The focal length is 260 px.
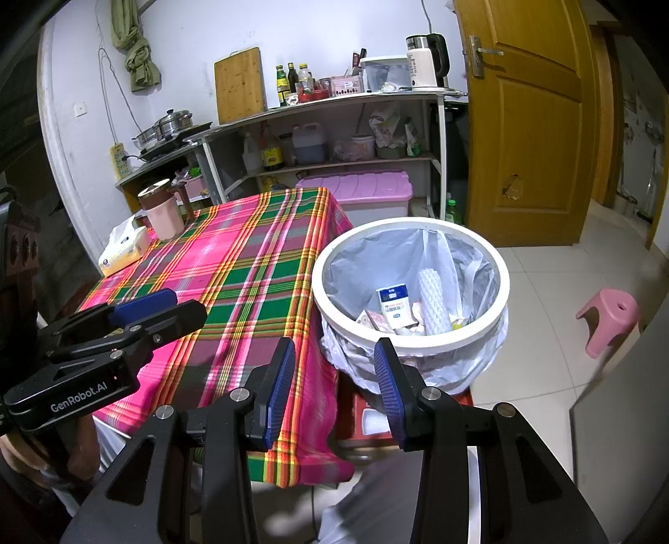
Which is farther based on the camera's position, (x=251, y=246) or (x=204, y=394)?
(x=251, y=246)

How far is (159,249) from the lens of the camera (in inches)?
19.62

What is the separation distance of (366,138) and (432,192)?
0.479 m

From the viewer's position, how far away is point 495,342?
26.3 centimetres

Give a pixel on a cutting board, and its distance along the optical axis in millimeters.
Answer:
[239, 84], 1057 millimeters

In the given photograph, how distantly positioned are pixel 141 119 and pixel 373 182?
1.641 m

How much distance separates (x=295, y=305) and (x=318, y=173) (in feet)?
3.888

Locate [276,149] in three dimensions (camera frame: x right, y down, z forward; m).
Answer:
(-0.299, -0.697, 1.213)

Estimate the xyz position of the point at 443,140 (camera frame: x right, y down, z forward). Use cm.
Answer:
(41.5, -52.9, 79.6)

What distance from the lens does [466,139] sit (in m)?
0.997

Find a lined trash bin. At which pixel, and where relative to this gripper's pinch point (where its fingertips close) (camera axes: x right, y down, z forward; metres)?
(412,293), offset (0.131, -0.016, 0.285)

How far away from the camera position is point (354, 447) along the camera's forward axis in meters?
0.398

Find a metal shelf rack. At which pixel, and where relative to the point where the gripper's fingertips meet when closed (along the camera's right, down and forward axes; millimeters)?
(348, 165), offset (84, -642, 1115)

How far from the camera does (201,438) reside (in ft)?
0.210

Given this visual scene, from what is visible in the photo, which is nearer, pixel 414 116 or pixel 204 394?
pixel 204 394

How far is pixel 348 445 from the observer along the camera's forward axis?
0.393 m

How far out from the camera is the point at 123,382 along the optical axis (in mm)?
78

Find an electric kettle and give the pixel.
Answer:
(427, 61)

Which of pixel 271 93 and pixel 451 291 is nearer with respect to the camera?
pixel 451 291

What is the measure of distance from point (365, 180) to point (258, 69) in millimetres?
897

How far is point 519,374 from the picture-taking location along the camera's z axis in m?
0.628
